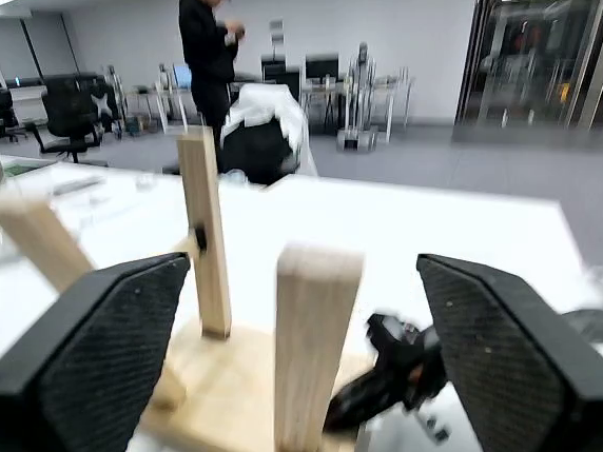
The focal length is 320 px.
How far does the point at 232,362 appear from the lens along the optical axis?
32.5cm

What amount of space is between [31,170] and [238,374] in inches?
47.66

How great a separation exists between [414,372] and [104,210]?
78.9 centimetres

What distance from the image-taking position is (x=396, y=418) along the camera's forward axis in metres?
0.289

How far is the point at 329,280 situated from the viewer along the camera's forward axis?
0.146 m

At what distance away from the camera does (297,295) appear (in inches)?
6.03

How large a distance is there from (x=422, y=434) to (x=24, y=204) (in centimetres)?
34.0

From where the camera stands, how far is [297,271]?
14.8cm

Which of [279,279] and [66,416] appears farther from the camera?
[279,279]

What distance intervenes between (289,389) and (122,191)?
882mm

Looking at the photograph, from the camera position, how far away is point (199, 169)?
0.260m

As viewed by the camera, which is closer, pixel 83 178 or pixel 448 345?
pixel 448 345

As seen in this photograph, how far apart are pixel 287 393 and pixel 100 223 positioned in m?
0.673

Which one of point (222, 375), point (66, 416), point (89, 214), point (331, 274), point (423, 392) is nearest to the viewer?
point (66, 416)

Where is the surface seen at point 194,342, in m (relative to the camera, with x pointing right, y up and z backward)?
(-0.119, -0.131, -0.350)

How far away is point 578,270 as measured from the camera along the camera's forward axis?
0.498 m

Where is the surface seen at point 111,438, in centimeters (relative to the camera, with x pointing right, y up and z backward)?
(-3.7, -4.1, -6.0)

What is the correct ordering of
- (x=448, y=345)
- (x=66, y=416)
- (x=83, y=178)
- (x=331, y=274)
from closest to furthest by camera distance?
(x=66, y=416)
(x=448, y=345)
(x=331, y=274)
(x=83, y=178)

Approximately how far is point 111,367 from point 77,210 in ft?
2.868

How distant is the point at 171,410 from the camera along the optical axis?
279mm

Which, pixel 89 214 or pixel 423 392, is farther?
pixel 89 214

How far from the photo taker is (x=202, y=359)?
1.080ft

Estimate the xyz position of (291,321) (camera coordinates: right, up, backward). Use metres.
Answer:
(-0.005, -0.050, -0.163)
